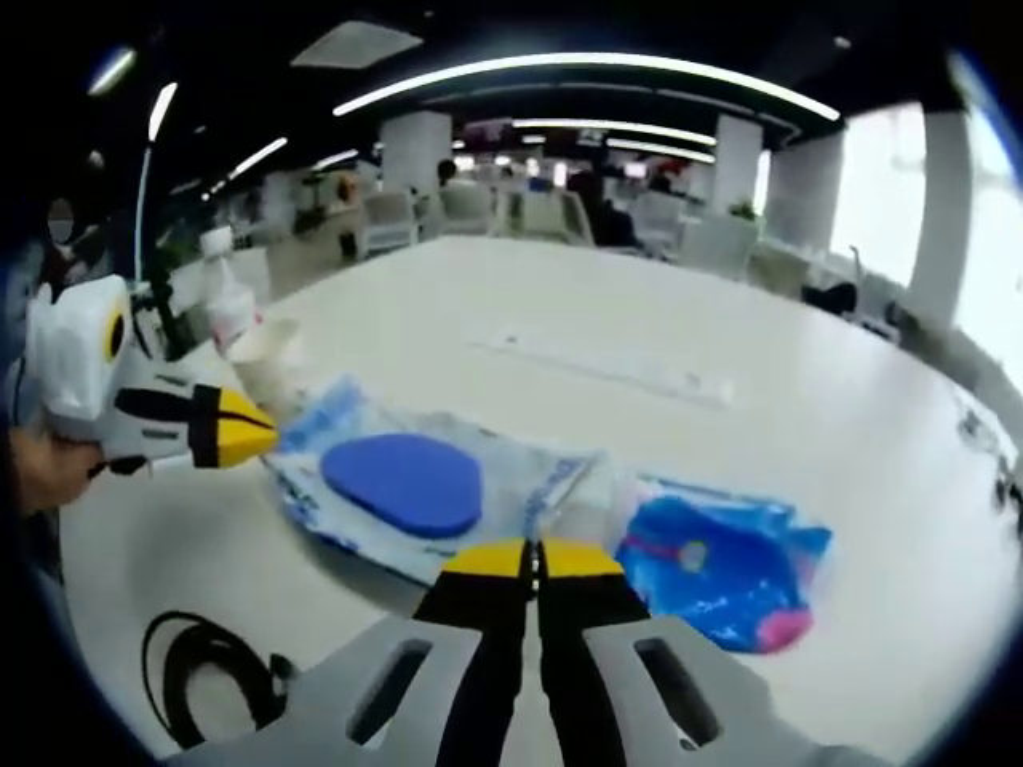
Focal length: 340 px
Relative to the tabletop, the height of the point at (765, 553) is two centimetres.
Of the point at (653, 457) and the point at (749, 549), the point at (749, 549) is higher.
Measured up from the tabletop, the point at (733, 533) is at three centimetres.
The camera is seventeen centimetres above the tabletop.
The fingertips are five centimetres off the tabletop.
